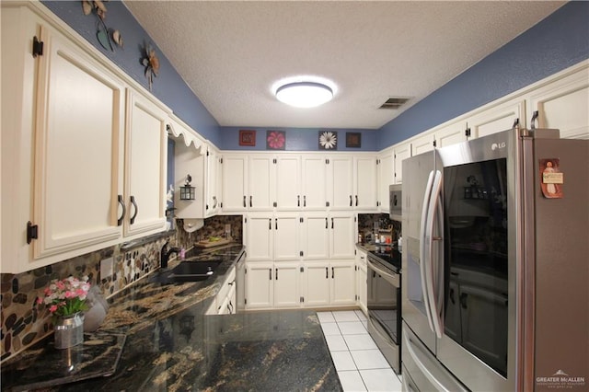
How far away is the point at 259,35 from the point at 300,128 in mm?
2170

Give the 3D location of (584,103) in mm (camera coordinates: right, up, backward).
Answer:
(1351, 430, -1184)

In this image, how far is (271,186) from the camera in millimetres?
3580

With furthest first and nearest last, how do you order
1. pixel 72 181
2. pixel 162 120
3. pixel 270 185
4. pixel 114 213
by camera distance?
1. pixel 270 185
2. pixel 162 120
3. pixel 114 213
4. pixel 72 181

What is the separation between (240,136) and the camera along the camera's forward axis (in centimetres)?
368

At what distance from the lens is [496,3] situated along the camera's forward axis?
1314mm

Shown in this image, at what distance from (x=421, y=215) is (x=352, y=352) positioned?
6.32 feet

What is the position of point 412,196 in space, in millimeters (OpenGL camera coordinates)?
(817, -3, -1757)

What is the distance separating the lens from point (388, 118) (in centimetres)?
329

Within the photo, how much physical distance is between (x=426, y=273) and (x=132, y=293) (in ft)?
6.26

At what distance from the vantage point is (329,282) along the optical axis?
3.62 meters

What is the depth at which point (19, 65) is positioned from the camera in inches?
27.9

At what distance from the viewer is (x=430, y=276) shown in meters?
1.41

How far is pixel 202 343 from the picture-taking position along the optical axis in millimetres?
1160

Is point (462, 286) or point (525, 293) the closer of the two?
point (525, 293)

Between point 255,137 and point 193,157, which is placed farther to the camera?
point 255,137

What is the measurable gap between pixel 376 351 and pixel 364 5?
118 inches

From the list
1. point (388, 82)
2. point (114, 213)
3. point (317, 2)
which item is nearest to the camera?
point (114, 213)

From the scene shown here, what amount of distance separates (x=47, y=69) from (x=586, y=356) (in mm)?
2157

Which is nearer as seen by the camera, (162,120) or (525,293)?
(525,293)

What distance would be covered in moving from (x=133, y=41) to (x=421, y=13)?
159 centimetres

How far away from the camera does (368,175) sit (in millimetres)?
3689

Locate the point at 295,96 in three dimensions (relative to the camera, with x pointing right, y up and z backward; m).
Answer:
(0.01, 0.89, -2.27)
